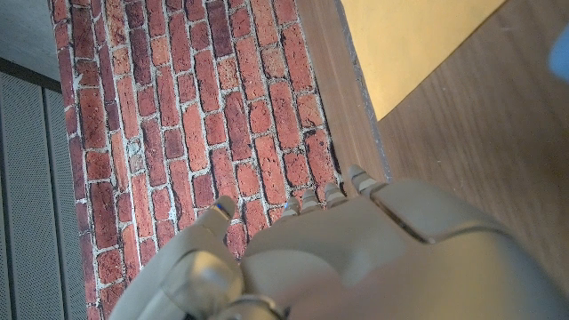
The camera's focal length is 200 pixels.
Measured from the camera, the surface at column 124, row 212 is 60.1 cm away.
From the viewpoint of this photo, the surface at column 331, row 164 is 51.8 cm away.
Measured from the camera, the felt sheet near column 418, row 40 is 14.5 cm away.
